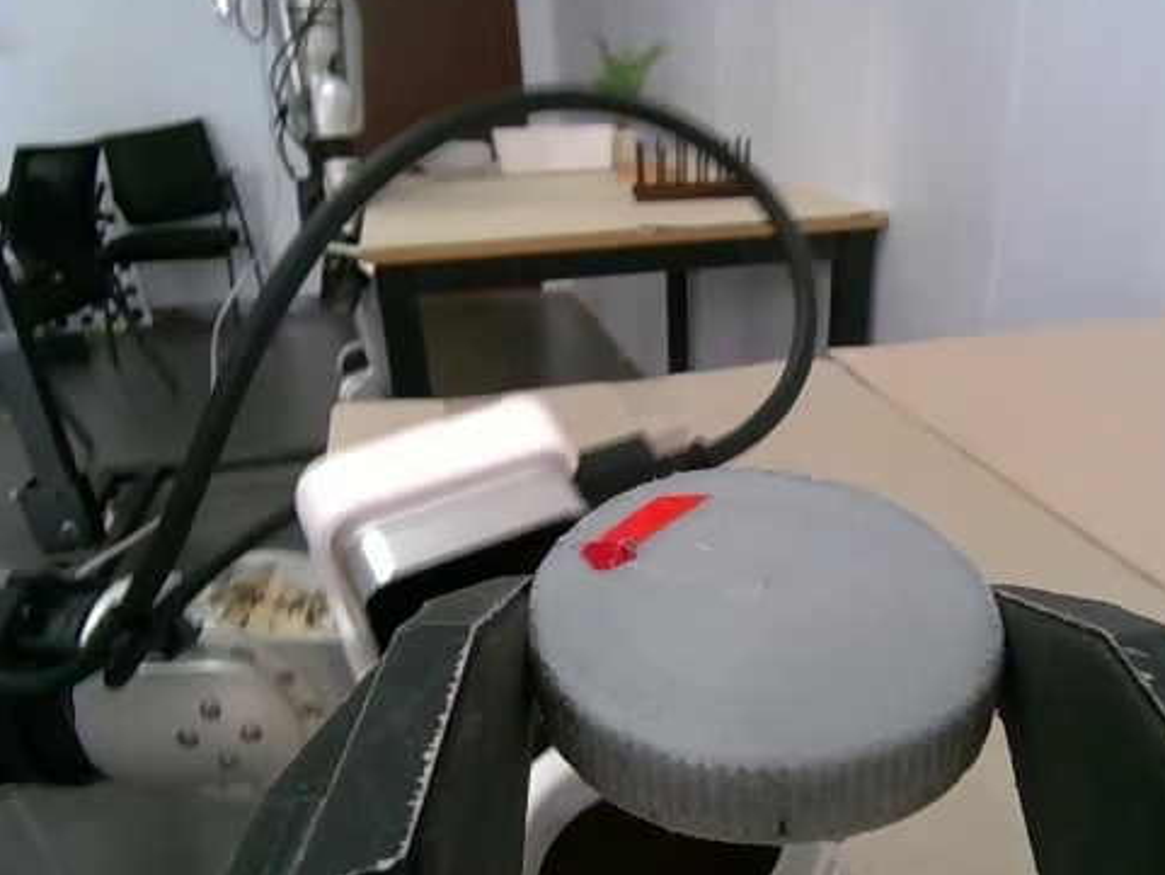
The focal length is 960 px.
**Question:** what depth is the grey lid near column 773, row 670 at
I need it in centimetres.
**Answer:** From the lens, the grey lid near column 773, row 670 is about 8.9 cm away.

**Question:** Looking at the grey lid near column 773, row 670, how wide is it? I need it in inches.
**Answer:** The grey lid near column 773, row 670 has a width of 1.7 in.

